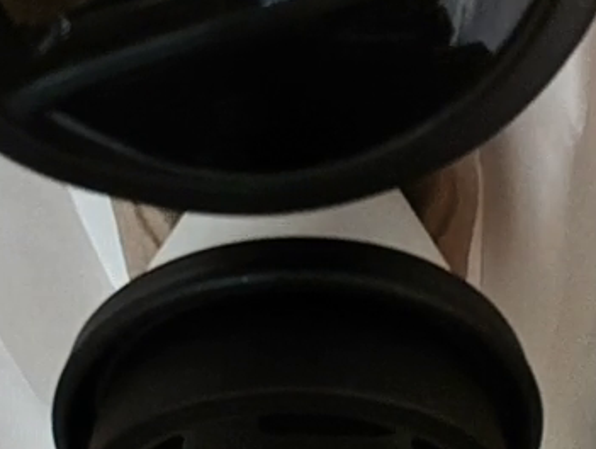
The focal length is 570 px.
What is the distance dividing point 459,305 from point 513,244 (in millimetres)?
136

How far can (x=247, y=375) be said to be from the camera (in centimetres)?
6.8

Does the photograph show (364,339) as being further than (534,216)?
No

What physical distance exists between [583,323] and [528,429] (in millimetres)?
136

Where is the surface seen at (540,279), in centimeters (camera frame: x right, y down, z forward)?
(9.1, 2.1, 20.1)

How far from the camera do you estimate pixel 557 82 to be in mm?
160

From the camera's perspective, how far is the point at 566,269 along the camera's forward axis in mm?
192

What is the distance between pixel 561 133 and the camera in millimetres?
168

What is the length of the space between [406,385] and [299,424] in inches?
0.57

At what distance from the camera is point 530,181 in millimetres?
184

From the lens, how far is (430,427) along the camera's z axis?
6.9 centimetres

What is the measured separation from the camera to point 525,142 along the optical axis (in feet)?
0.58

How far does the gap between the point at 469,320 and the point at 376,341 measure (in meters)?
0.01

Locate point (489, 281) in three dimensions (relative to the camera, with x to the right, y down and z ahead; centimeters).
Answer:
(7.6, 2.3, 21.7)

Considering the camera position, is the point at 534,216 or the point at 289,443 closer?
the point at 289,443

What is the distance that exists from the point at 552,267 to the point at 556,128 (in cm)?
5.5

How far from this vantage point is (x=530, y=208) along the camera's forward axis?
189 mm

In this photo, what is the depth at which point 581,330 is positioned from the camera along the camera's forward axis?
0.20 meters

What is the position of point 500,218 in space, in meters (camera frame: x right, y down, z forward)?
(0.073, -0.002, 0.199)
